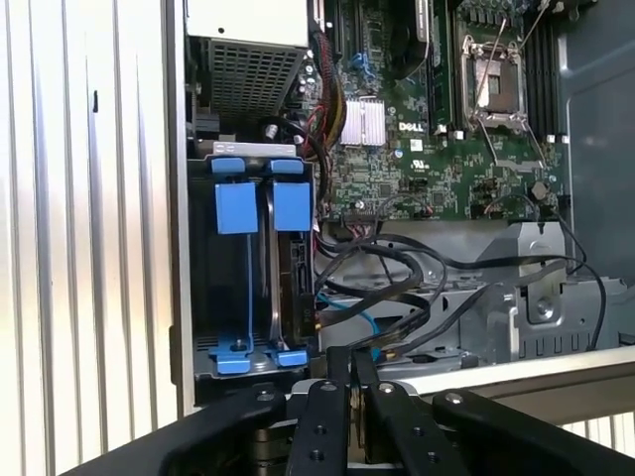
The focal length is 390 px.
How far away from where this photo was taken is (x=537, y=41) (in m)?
0.428

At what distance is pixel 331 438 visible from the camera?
0.087 meters

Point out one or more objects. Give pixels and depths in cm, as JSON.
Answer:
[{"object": "disk", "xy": [295, 282], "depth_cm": 21.7}]

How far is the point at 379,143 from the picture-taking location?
0.369 m

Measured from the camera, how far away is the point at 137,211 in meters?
0.341

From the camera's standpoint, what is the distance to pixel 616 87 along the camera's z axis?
391 millimetres

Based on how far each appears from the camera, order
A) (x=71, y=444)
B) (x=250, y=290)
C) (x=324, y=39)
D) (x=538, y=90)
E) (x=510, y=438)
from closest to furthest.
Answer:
(x=510, y=438), (x=250, y=290), (x=324, y=39), (x=71, y=444), (x=538, y=90)

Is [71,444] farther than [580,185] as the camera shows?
No

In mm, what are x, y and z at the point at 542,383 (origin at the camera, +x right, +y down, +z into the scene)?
(140, 87, 241)

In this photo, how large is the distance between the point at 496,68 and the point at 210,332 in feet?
1.273

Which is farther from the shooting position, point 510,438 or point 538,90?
point 538,90

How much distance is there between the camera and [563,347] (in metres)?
0.329

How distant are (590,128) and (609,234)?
4.55 inches

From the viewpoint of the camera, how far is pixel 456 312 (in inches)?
11.33

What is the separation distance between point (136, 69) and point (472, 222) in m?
0.358

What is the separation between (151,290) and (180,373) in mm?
174

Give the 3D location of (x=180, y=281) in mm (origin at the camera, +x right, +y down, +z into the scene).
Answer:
(-65, 18, 187)

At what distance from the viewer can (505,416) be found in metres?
0.099
